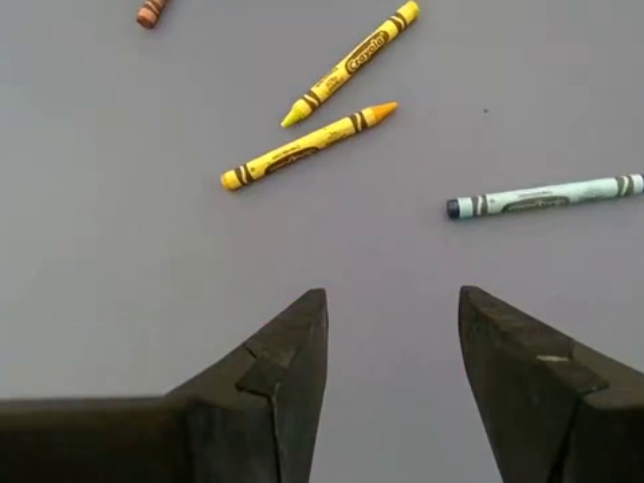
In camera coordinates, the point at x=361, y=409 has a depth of 7.0 in.
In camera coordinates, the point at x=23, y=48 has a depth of 10.6 in.
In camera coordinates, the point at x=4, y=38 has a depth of 10.8 in.
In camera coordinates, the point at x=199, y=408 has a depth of 1.5 in.
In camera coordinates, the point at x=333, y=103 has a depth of 8.6 in.
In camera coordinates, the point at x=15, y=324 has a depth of 8.6 in.
